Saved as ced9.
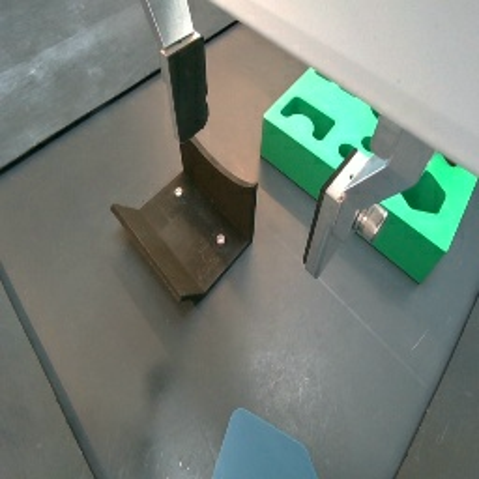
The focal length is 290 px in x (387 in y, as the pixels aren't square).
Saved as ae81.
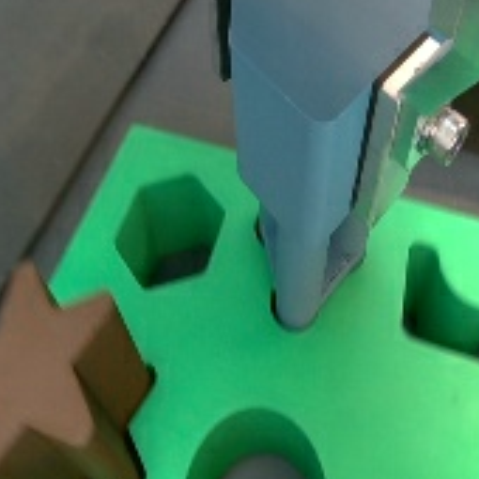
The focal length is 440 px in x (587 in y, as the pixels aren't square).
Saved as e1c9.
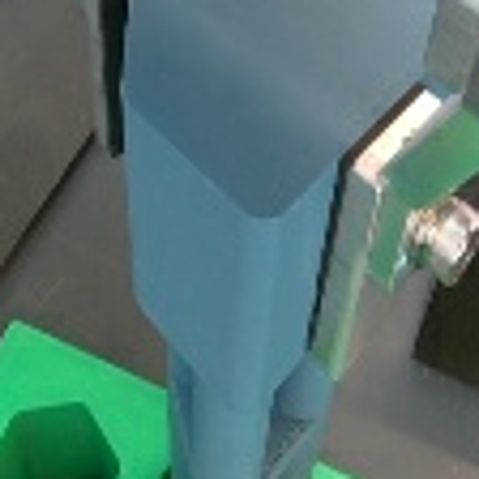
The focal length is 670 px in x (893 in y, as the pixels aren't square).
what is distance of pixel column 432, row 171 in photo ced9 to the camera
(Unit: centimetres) Roughly 32.6 centimeters.
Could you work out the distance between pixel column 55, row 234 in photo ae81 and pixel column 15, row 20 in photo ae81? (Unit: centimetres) My estimate is 10.2 centimeters.
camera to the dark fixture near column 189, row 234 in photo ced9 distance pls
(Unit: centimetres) Its depth is about 33.8 centimeters.
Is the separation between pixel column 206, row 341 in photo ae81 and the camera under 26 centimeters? yes
